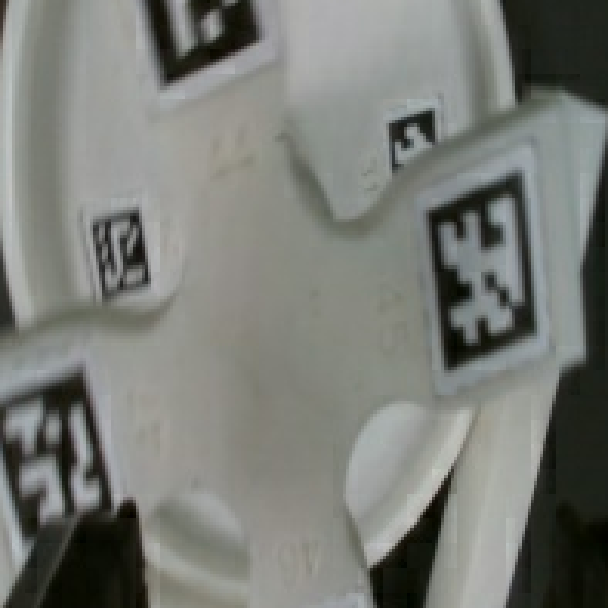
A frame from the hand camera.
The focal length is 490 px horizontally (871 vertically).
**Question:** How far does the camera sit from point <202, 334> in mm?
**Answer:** 97 mm

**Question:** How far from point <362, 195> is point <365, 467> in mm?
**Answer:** 72 mm

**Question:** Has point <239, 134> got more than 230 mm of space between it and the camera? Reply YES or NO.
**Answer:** NO

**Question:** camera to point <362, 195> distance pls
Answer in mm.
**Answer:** 207 mm

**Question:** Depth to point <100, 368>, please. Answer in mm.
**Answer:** 98 mm

